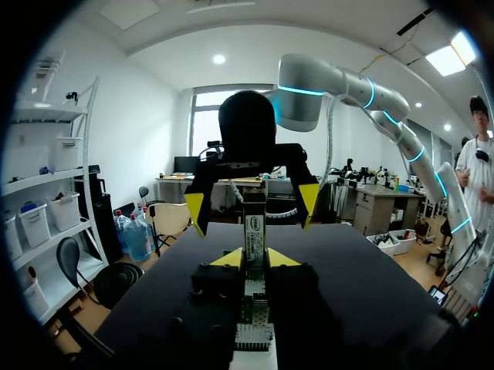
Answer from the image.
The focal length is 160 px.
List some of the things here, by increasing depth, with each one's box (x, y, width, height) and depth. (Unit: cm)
beige chair: [146, 203, 45, 54], 124.5 cm
gray cabinet: [354, 192, 40, 43], 150.2 cm
black chair: [139, 187, 28, 20], 193.2 cm
black computer monitor: [174, 156, 24, 17], 297.3 cm

